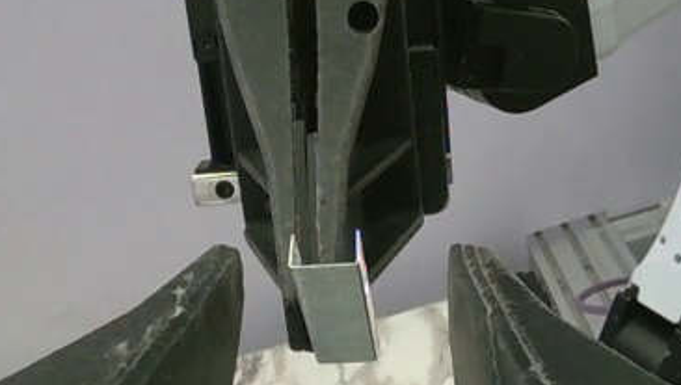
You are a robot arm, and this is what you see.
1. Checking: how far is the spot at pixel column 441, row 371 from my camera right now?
728 millimetres
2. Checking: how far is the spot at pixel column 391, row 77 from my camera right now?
220 millimetres
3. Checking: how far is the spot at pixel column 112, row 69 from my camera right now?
722 millimetres
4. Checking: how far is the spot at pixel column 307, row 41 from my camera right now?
202 millimetres
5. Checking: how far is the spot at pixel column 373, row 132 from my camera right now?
222 millimetres
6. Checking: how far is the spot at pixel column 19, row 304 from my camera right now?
840 millimetres
